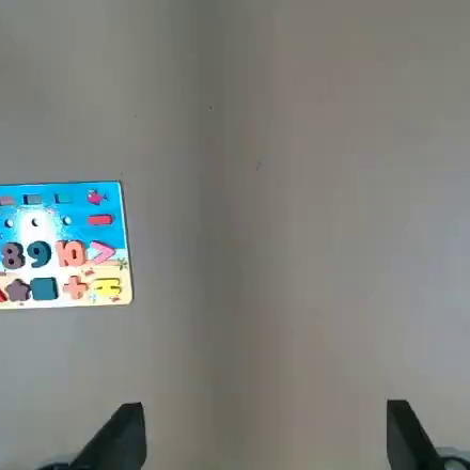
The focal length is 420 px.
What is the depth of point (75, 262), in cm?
60.0
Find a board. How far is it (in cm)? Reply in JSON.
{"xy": [37, 245], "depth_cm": 59.4}
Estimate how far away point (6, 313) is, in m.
0.614
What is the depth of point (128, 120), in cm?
56.9
